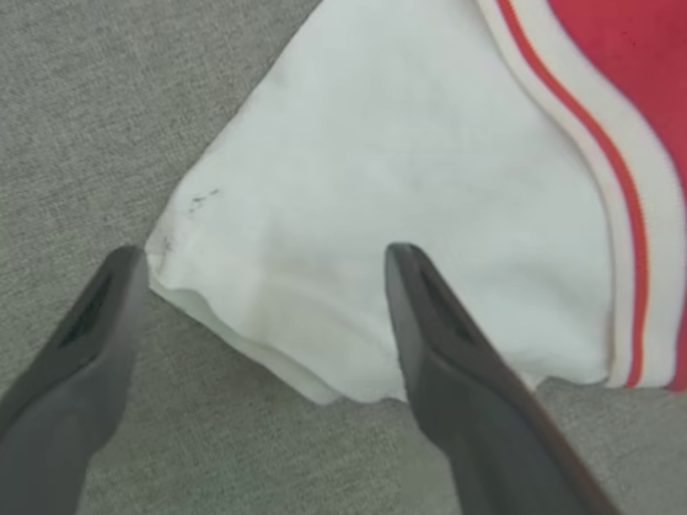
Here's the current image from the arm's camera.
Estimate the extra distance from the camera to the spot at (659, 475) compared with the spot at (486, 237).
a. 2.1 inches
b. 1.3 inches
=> b.
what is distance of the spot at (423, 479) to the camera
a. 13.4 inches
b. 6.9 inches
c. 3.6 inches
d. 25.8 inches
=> b.
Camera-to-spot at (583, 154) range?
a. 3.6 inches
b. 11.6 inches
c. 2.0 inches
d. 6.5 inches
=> d.
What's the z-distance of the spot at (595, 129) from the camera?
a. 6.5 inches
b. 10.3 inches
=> a.
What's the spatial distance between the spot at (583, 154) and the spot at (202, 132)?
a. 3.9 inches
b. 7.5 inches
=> a.
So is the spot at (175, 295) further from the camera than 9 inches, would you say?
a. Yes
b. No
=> b.
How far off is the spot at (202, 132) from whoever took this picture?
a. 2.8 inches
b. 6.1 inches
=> b.
